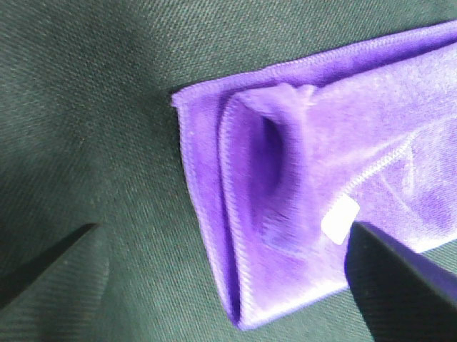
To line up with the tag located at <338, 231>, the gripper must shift right.
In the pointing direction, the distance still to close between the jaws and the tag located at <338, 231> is 6.0 centimetres.
